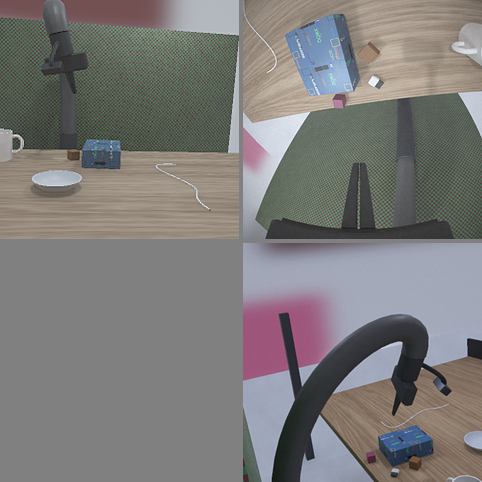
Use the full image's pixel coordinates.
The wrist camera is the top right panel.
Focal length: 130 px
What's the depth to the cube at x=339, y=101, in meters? 0.344 meters or so.
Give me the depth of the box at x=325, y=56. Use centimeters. Maybe 23.0 centimeters.
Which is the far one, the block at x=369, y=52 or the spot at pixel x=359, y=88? Farther: the spot at pixel x=359, y=88
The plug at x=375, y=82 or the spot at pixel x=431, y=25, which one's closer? That would be the spot at pixel x=431, y=25.
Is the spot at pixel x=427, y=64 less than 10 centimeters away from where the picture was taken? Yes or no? No.
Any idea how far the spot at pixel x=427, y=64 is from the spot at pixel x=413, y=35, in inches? Somewhere around 2.8 inches.
